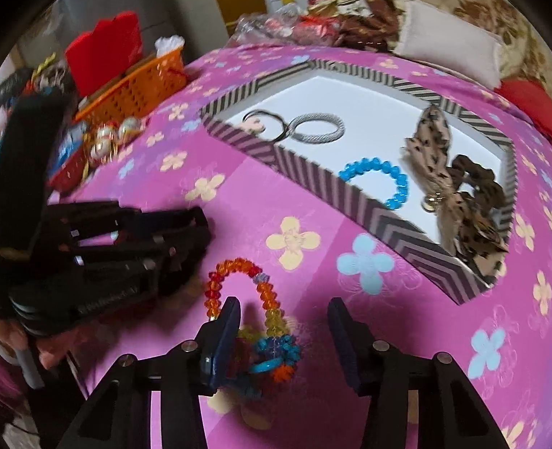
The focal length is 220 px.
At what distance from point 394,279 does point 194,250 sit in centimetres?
14.7

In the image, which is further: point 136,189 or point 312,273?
point 136,189

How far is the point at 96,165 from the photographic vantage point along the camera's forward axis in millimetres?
335

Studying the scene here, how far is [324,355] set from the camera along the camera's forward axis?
0.109m

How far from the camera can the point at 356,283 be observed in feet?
0.426

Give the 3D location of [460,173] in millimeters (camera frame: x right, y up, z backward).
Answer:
(157, 49, -140)

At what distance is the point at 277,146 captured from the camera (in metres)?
0.161

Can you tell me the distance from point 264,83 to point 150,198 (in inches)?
8.71

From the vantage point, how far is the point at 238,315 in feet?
0.334

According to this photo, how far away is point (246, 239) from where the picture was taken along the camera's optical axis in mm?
165

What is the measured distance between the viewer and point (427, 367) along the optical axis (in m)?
0.055

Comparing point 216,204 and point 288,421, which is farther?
point 216,204

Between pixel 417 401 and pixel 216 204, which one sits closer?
pixel 417 401

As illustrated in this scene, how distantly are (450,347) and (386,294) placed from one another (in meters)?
0.059

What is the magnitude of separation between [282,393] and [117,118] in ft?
1.835

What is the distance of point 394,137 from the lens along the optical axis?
0.656 feet

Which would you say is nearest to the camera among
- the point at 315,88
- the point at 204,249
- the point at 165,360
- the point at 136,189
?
the point at 165,360

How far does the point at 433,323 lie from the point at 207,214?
0.192 m

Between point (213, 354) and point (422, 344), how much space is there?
0.118 metres

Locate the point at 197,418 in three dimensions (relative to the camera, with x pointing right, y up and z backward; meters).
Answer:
(-0.022, -0.052, -0.040)

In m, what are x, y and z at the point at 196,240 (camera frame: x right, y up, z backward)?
(-0.058, -0.011, -0.155)

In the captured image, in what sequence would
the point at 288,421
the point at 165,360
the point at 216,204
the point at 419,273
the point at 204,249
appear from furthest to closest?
the point at 216,204 → the point at 204,249 → the point at 419,273 → the point at 288,421 → the point at 165,360

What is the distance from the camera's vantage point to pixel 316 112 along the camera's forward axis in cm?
24.7
